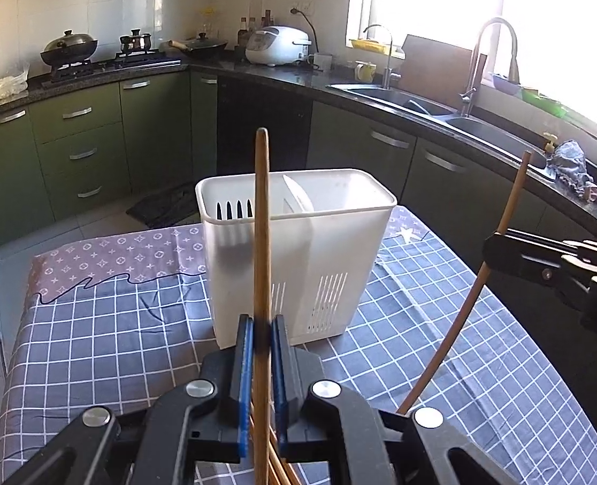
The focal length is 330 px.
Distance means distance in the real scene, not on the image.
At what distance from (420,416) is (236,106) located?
1.49m

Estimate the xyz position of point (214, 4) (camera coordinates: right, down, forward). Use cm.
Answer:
(-52.6, -166.0, 179.5)

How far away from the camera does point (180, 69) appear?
4.864ft

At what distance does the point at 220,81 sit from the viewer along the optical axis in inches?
54.60

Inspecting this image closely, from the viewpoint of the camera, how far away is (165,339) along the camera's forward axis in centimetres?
29.8

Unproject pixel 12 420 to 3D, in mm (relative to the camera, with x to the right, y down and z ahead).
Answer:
(-256, 167, 180)

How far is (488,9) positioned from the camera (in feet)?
3.18

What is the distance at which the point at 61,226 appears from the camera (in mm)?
1440

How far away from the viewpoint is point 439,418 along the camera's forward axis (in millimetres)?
68

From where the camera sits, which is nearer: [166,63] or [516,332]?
[516,332]

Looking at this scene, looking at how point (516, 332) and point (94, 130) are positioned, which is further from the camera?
point (94, 130)

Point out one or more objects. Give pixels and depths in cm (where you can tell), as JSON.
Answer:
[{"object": "wooden chopstick", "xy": [261, 237], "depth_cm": 12.4}, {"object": "white utensil holder", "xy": [327, 237], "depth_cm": 23.3}, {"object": "table", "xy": [92, 323], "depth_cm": 29.5}, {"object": "sink", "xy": [402, 101]}]

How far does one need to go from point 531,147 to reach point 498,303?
2.958 ft

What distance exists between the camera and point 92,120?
4.235 feet

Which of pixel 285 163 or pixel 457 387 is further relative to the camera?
pixel 285 163

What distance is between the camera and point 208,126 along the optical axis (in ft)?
5.25

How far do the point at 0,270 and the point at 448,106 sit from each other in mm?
2227

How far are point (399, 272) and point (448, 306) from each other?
0.08 meters
